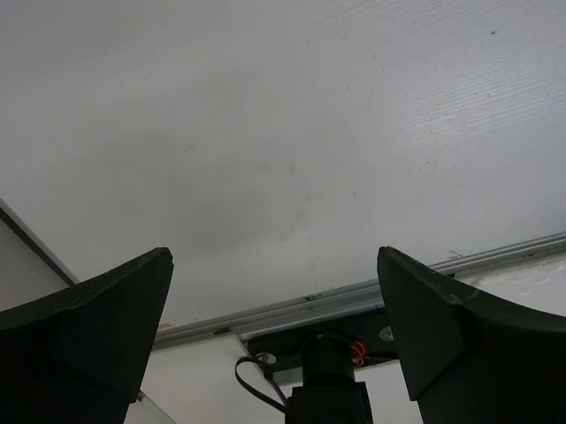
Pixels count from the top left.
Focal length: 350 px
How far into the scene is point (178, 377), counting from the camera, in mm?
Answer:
503 millimetres
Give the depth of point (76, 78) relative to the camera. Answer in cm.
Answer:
27.2 centimetres
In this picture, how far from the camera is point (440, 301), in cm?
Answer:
8.9 centimetres
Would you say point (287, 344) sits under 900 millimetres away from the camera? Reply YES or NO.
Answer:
YES
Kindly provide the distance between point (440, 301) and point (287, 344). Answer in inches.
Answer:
15.6 inches
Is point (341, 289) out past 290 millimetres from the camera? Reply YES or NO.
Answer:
YES
